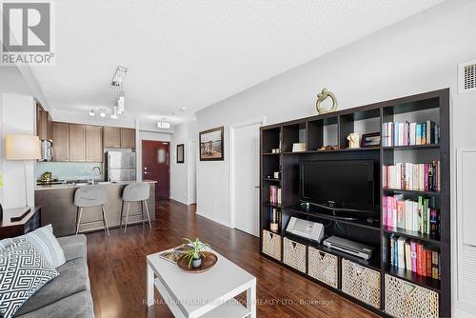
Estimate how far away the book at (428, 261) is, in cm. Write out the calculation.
Endpoints: (428, 249), (428, 277)
Real size ~ 21.5 cm
Apparent size = 277 - 249 = 28 px
Focal length ~ 210 px
Distance = focal length * real size / apparent size = 210 * 21.5 / 28 = 161.2 cm
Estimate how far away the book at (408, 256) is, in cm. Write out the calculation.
Endpoints: (407, 242), (408, 270)
Real size ~ 23.8 cm
Apparent size = sqrt((408 - 407)**2 + (270 - 242)**2) = 28 px
Distance = focal length * real size / apparent size = 210 * 23.8 / 28 = 178.5 cm
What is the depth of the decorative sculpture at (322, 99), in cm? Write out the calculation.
Endpoints: (324, 87), (324, 113)
Real size ~ 27.5 cm
Apparent size = 113 - 87 = 26 px
Distance = focal length * real size / apparent size = 210 * 27.5 / 26 = 222.1 cm
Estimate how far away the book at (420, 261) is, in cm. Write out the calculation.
Endpoints: (419, 243), (419, 275)
Real size ~ 25.2 cm
Apparent size = 275 - 243 = 32 px
Distance = focal length * real size / apparent size = 210 * 25.2 / 32 = 165.4 cm
